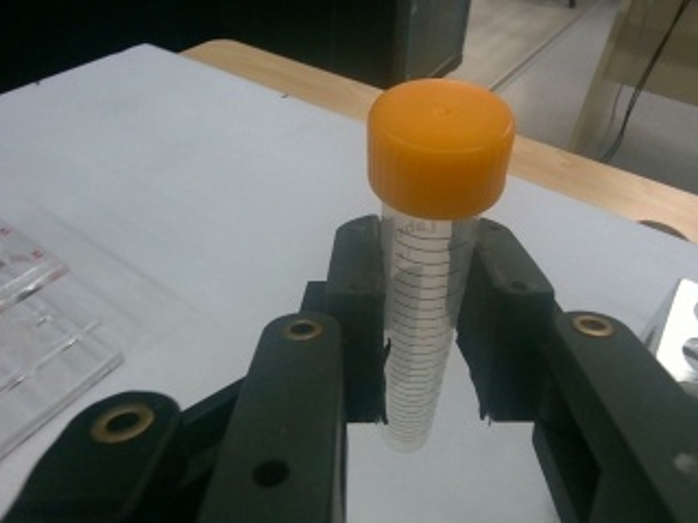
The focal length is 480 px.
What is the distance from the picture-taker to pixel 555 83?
203.8 centimetres

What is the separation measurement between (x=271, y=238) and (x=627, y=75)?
133.2cm

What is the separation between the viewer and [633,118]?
183.9 centimetres

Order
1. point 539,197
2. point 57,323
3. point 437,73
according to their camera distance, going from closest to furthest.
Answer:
point 57,323 < point 539,197 < point 437,73

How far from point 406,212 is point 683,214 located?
409 millimetres

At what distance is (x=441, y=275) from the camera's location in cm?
7.4

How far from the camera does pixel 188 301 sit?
282 millimetres

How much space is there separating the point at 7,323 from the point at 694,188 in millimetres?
1855

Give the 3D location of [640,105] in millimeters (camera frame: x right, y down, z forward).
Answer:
(1243, -667, 1921)

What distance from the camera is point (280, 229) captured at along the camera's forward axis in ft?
1.067

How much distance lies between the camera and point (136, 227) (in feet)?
1.073

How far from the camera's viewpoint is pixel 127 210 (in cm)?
33.9

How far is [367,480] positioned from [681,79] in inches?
55.25

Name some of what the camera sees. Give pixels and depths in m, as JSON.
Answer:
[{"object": "centrifuge tube", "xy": [424, 317], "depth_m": 0.082}, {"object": "orange screw cap", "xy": [441, 149], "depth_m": 0.056}]

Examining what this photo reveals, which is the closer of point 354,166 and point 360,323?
point 360,323

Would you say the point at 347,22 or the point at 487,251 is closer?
the point at 487,251

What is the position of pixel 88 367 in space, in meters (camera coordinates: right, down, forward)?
(-0.131, 0.053, 0.249)

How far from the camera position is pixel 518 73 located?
209.8 cm
